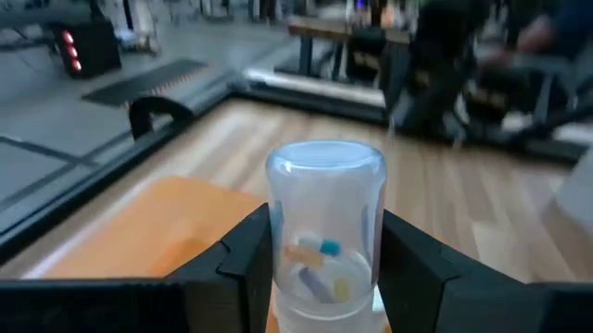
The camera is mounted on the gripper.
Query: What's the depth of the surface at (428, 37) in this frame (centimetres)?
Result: It's about 31.8 cm away.
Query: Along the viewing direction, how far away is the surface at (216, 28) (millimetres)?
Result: The camera is 5133 mm from the surface at (216, 28).
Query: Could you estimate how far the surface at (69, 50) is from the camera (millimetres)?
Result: Looks like 2984 mm.
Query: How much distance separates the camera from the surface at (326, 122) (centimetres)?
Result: Its depth is about 54.2 cm.
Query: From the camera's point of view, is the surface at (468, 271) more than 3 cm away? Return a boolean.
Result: true
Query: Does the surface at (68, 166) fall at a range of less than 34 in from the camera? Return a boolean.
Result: false
